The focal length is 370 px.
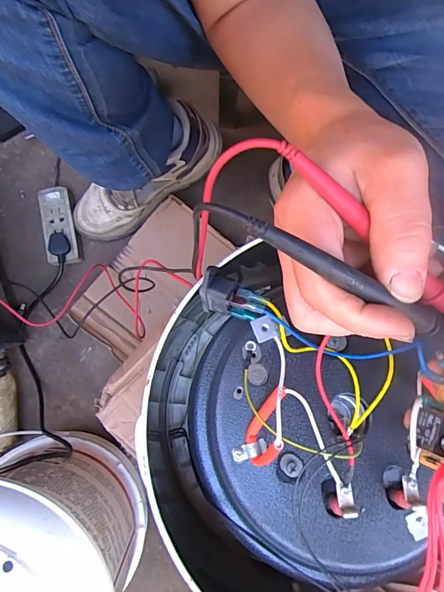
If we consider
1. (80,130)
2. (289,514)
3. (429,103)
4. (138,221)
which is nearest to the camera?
(289,514)

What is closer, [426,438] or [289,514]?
[426,438]

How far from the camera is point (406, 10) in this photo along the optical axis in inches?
12.71

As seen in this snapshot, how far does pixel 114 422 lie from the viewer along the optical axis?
438mm

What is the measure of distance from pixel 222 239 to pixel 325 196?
0.46 metres

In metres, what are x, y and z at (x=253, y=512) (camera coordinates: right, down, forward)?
(0.020, 0.139, 0.240)

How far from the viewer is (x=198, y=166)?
585 mm

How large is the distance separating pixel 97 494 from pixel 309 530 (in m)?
0.30

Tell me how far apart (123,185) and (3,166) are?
1.216 ft

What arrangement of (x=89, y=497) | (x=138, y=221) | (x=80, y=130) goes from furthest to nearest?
1. (x=138, y=221)
2. (x=89, y=497)
3. (x=80, y=130)

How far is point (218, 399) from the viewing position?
0.26m

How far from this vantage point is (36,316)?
2.113 ft

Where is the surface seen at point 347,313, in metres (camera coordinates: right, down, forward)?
(0.054, 0.008, 0.160)

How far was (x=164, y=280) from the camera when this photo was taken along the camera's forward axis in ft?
2.08

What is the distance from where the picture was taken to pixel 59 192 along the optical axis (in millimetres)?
635

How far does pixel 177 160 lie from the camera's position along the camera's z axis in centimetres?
51.6

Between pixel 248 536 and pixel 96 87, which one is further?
pixel 96 87

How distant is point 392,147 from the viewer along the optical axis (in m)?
0.17

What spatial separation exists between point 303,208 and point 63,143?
0.28m

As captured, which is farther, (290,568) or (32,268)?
(32,268)

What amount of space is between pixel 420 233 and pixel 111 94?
0.976 ft

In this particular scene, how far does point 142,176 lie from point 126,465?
1.364 feet

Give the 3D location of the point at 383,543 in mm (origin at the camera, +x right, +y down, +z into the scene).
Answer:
(103, 157, 237)
